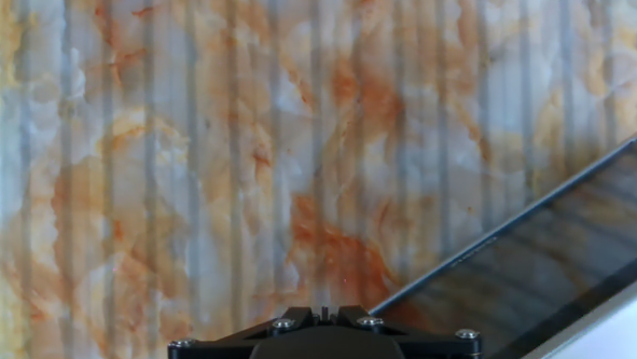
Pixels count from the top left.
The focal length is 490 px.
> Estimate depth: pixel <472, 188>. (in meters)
about 0.462 m
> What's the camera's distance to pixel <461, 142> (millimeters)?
about 464 mm
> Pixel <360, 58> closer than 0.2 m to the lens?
nope
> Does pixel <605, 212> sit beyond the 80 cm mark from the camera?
nope
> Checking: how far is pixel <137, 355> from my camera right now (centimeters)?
about 46.2 cm
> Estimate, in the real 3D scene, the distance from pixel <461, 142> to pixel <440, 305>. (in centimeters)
about 15.6 cm
